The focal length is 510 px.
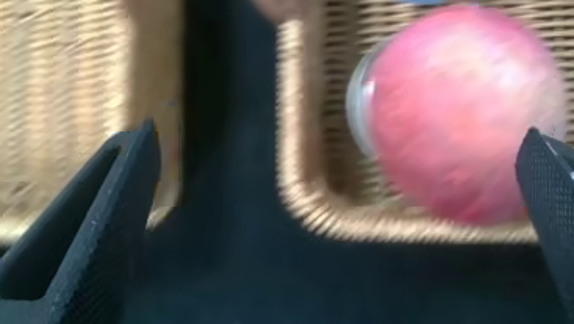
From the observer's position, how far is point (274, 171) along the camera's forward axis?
0.267m

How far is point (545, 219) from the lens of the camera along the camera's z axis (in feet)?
0.386

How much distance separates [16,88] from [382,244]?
22.2 cm

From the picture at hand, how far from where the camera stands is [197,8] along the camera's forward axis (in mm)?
283

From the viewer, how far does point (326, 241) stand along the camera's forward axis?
25.9 centimetres

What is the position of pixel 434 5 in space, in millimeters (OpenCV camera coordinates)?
(74, -79, 255)

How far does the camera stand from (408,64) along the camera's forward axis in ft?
0.535

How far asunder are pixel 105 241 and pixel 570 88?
23.2cm

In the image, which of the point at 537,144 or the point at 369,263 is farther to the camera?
the point at 369,263

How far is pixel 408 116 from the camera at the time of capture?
0.160 metres

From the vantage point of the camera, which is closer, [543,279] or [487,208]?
[487,208]

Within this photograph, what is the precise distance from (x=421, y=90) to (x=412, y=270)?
0.121 m

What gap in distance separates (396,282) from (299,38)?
0.129 metres

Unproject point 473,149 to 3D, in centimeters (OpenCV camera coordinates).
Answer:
(5.6, -0.4, 15.2)

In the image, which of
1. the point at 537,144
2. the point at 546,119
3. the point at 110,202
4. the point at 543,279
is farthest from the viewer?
the point at 543,279

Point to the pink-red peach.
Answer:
(460, 108)

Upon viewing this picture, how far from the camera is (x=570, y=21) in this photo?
0.244 metres

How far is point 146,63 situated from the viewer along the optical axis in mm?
235
